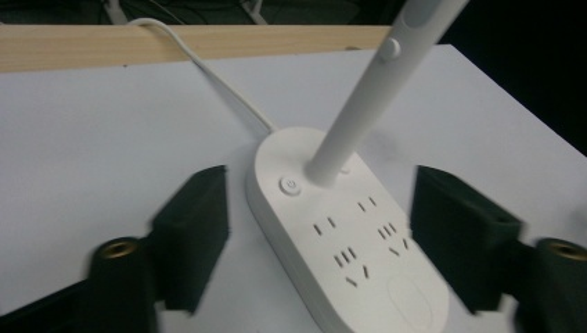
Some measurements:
the round power button at (290, 185) distance from viewpoint: 0.21 m
the thin stem at (360, 104) distance from lens: 0.17 m
the spot at (320, 210) depth from viewpoint: 0.21 m
